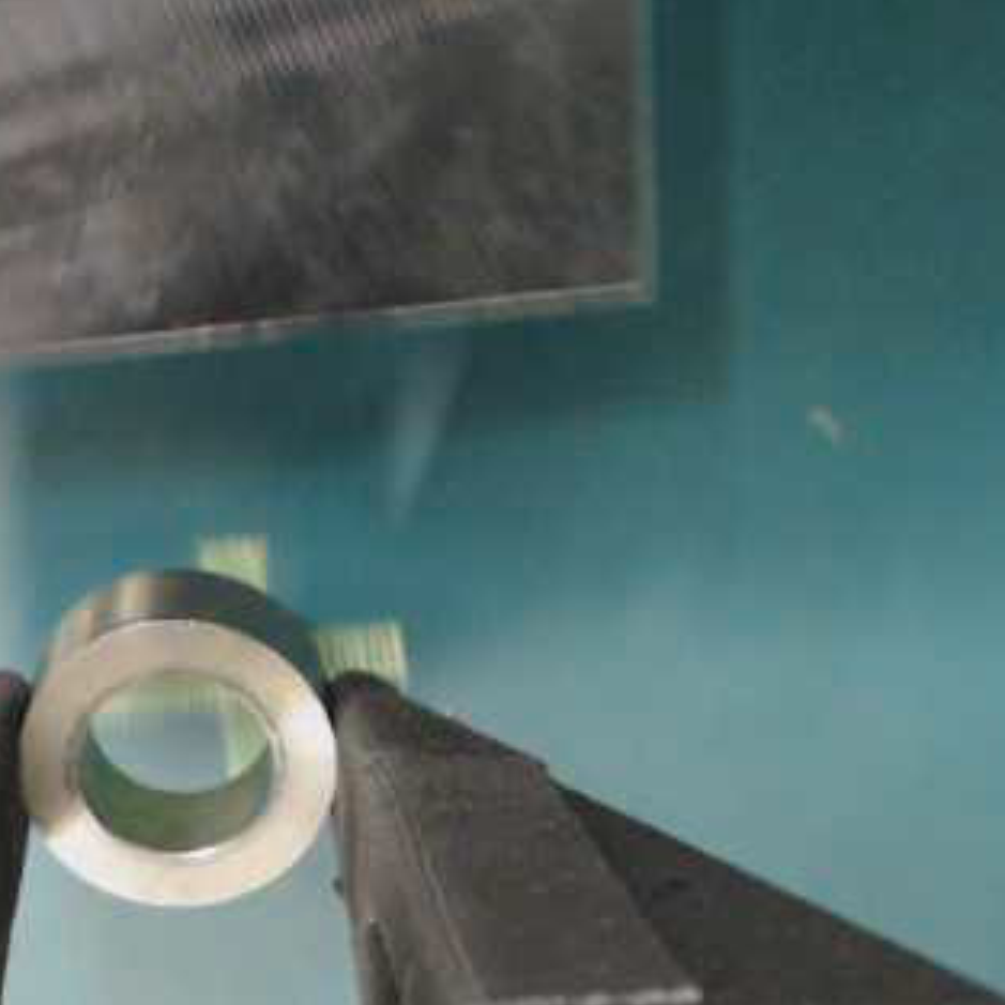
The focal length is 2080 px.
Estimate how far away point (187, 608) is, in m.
0.15
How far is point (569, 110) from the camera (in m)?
0.13
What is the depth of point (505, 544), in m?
0.17
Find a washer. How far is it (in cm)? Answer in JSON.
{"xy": [139, 839], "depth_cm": 15.7}
